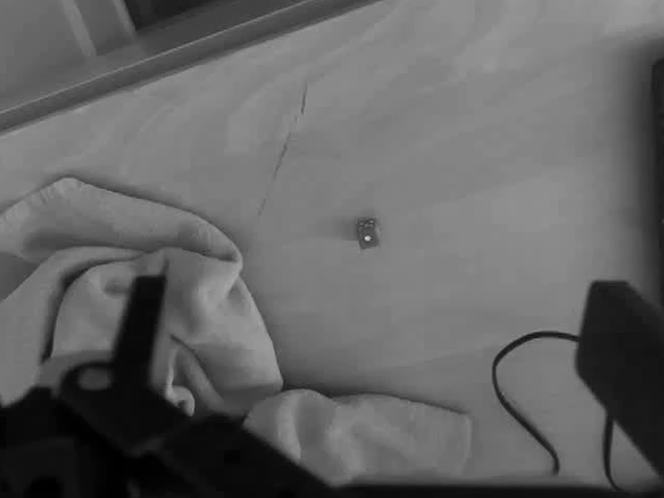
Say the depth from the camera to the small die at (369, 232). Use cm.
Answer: About 55.2 centimetres.
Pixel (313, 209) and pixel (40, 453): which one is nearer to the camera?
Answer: Pixel (40, 453).
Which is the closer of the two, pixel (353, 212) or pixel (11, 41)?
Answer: Pixel (353, 212).
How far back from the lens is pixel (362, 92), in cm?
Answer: About 51.6 centimetres.
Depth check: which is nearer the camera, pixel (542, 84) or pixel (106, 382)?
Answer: Pixel (106, 382).
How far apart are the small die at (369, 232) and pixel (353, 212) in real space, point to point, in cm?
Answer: About 1.8 centimetres.
